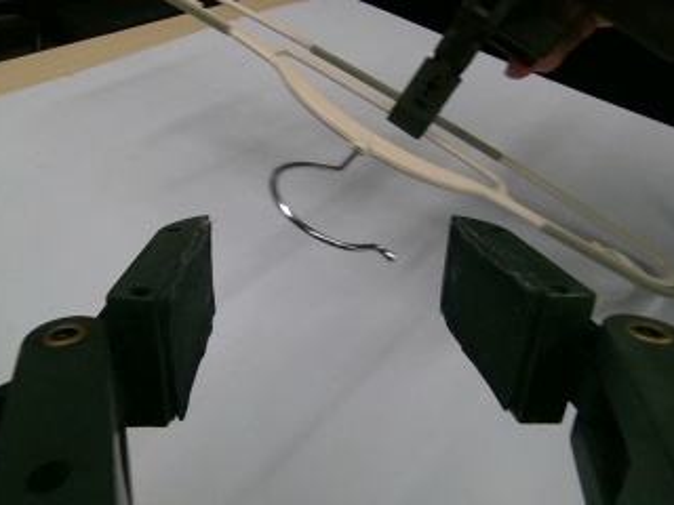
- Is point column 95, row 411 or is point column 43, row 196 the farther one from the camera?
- I'd go with point column 43, row 196.
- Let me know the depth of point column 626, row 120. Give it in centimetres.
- 49.4cm or so.
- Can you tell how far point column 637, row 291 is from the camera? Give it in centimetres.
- It's about 32.2cm away.
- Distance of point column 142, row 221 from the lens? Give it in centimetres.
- 29.2cm from the camera.
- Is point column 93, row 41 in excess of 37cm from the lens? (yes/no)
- Yes.
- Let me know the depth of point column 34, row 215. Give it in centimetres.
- It's roughly 28.1cm from the lens.
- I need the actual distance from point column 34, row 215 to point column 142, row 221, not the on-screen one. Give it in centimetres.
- Around 6.9cm.
